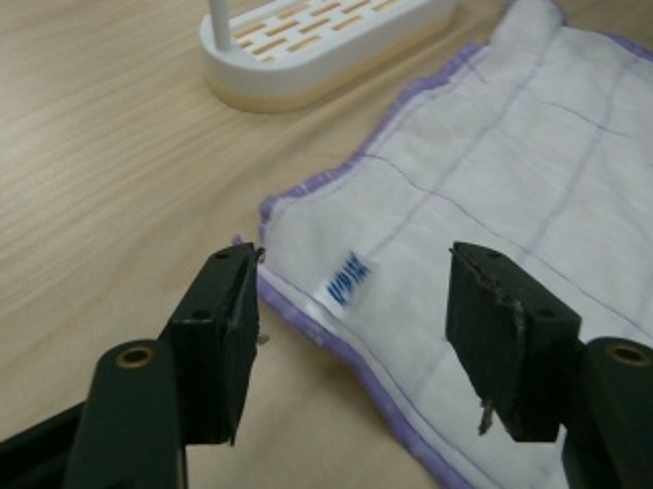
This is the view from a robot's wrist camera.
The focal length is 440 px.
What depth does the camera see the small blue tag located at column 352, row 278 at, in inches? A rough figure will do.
~7 inches.
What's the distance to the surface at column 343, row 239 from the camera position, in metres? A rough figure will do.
~0.18 metres.
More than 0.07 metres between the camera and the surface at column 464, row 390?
Yes.
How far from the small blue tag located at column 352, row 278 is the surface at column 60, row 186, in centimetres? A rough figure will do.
~13 centimetres.
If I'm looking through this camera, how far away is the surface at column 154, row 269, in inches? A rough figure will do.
~6 inches.
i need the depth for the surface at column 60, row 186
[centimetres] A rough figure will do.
~18 centimetres.
